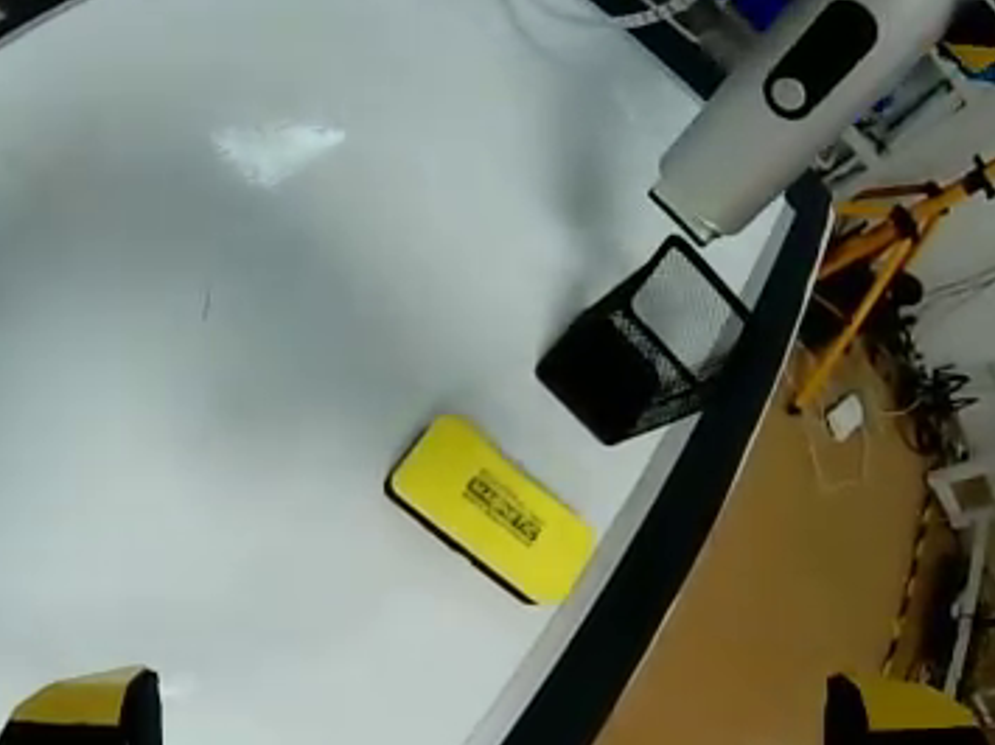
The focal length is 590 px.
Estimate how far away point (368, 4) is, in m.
0.40
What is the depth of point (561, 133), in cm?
43.5
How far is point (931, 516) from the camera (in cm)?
193.1
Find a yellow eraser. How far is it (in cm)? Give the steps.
Position in the image: (452, 483)
Edge pixels: (413, 446), (575, 579)
Size in the image = sqrt((575 - 413)^2 + (579 - 446)^2) = 210 px
Actual size: about 11.0 cm
Depth = focal length * actual size / size in the image = 590 * 11.0 / 210 = 30.9 cm
